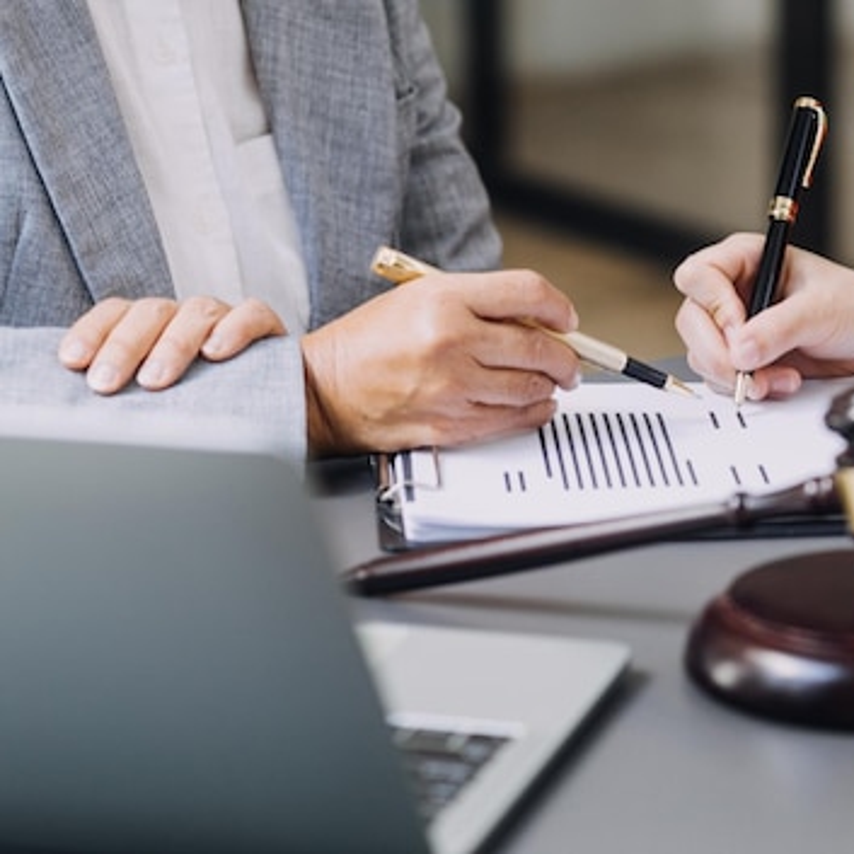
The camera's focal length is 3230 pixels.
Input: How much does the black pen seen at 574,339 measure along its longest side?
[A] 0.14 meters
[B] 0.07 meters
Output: A
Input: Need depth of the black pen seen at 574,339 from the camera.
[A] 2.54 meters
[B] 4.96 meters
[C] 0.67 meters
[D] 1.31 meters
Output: D
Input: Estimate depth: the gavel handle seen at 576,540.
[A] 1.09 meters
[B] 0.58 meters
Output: A
